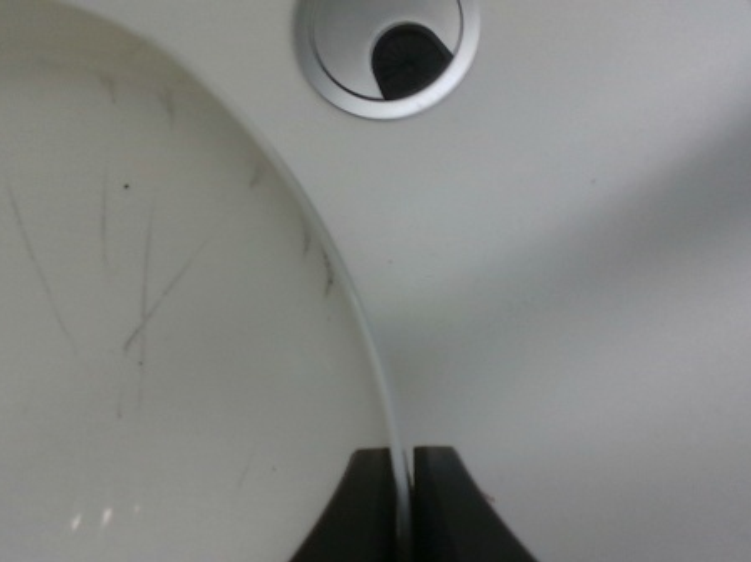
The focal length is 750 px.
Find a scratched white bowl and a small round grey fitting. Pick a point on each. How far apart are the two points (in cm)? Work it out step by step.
Scratched white bowl: at (116, 400), depth: about 14.1 cm
Small round grey fitting: at (383, 49), depth: about 23.4 cm
Difference across the image: about 11.0 cm
Depth difference = 23.4 - 14.1 = 9.3 cm
Distance = sqrt(difference across the image^2 + depth difference^2) = sqrt(11.0^2 + 9.3^2) = 14.4 cm
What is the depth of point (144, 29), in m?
0.240
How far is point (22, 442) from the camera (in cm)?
14.4
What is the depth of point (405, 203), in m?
0.229
